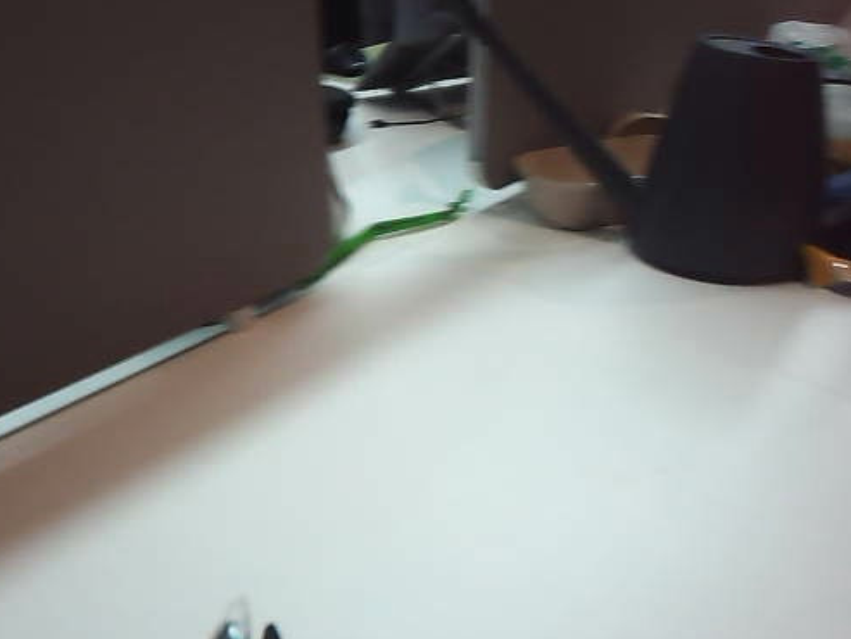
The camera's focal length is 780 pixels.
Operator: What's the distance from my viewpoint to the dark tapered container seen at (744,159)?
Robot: 23.2 inches
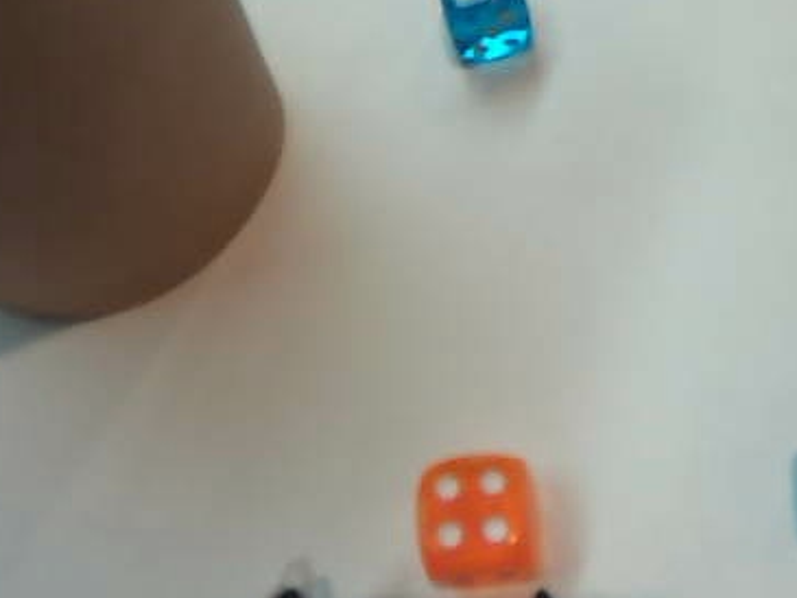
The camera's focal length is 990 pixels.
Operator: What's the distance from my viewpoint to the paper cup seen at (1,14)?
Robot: 3.5 inches
